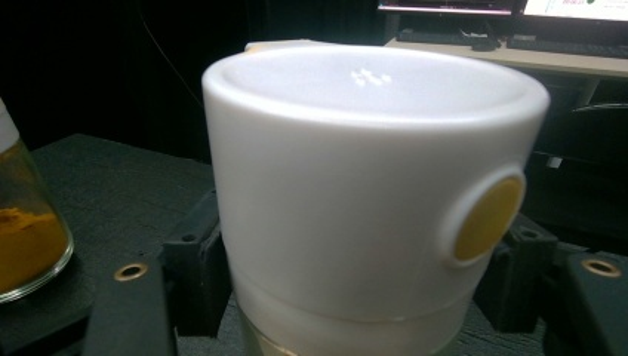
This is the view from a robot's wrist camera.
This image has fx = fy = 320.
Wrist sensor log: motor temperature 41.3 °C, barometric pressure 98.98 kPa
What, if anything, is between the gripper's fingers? A white, rounded container top with a yellow oval spot on its side is between the fingers.
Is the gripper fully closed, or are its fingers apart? Open, with fingers apart
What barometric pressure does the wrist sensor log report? The reported barometric pressure is 98.98 kPa.
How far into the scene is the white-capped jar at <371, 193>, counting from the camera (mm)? 47 mm
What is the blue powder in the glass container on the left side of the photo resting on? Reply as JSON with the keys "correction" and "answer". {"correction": "The powder is orange-yellow, not blue.", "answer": "Its glass container is resting on a dark surface."}
